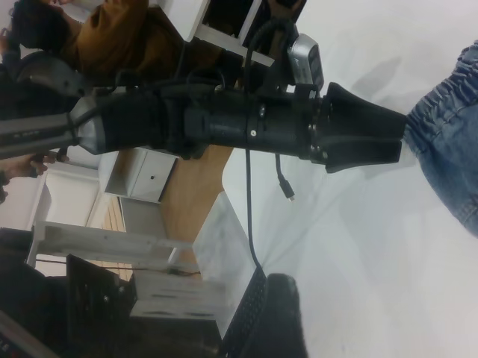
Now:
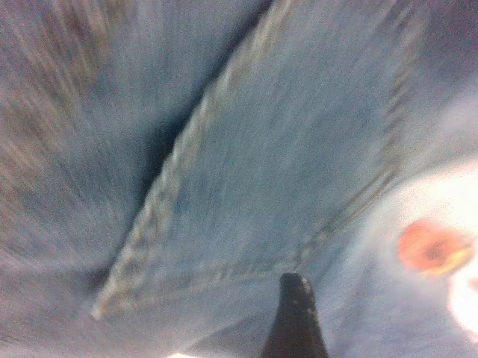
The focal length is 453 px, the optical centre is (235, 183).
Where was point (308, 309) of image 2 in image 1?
on the gripper
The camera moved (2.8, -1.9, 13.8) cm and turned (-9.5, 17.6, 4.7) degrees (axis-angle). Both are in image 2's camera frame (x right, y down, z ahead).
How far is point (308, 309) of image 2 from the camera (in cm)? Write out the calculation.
Same point in image 1: it moves with the camera, so can't triangulate
Depth ≈ 10.5 cm
